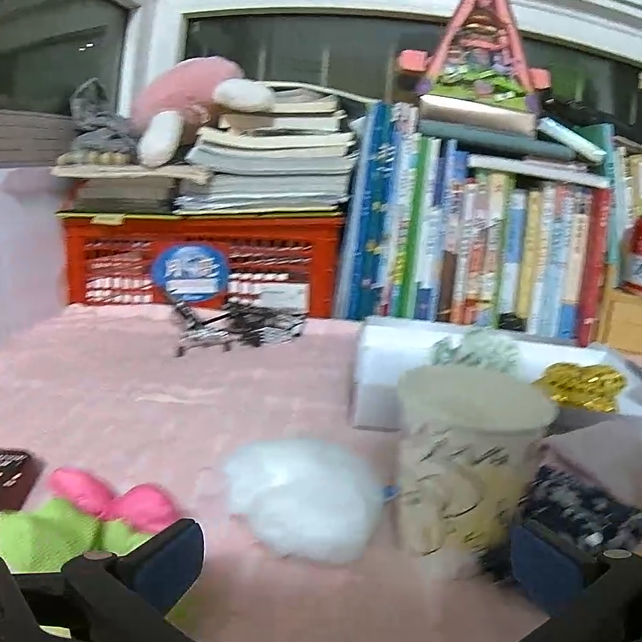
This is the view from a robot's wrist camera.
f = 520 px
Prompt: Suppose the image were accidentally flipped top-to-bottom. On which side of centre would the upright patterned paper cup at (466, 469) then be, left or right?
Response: Right

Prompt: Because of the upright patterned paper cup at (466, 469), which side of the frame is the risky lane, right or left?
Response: Right

